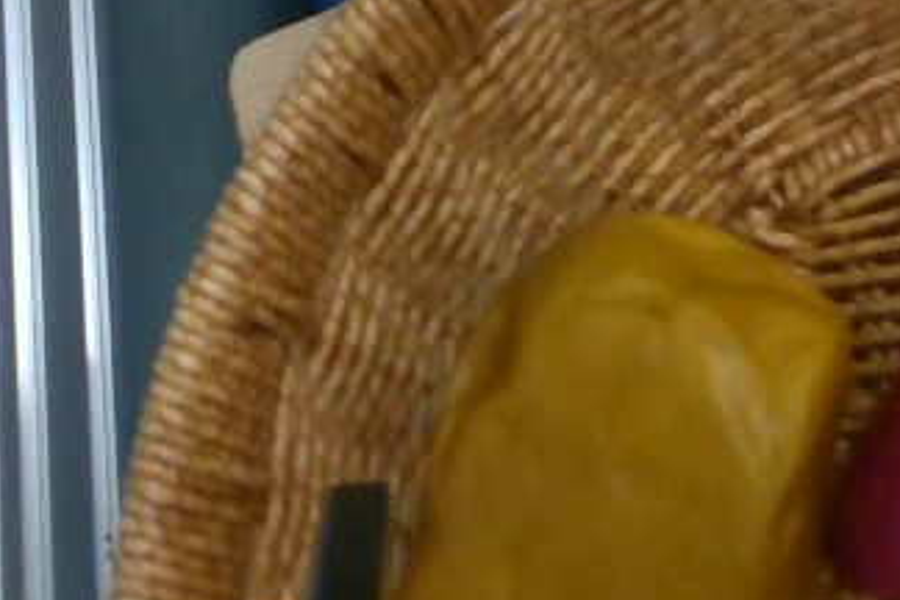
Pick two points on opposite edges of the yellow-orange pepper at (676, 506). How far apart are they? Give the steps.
Actual size: about 5.7 cm
Endpoints: (436, 438), (821, 548)
Apparent size = sqrt((821 - 436)^2 + (548 - 438)^2) = 400 px
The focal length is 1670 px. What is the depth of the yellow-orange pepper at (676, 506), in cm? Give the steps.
Depth = focal length * actual size / apparent size = 1670 * 5.7 / 400 = 23.8 cm
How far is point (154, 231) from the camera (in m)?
0.530
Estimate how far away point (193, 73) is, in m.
0.630
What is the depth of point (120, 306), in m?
0.433
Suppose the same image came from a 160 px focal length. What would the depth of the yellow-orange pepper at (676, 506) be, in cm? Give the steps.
Depth = focal length * actual size / apparent size = 160 * 5.7 / 400 = 2.3 cm
